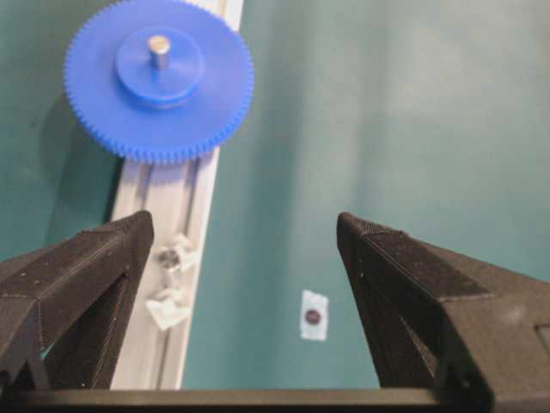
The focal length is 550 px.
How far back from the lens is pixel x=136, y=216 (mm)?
155 mm from the camera.

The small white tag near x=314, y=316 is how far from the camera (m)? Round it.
Its depth is about 0.36 m.

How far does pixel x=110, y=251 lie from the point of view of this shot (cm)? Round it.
Roughly 13 cm from the viewpoint.

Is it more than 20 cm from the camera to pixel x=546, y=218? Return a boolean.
true

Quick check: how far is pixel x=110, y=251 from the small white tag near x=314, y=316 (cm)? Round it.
The distance is about 25 cm.

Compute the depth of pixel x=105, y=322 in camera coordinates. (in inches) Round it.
Looks like 5 in.

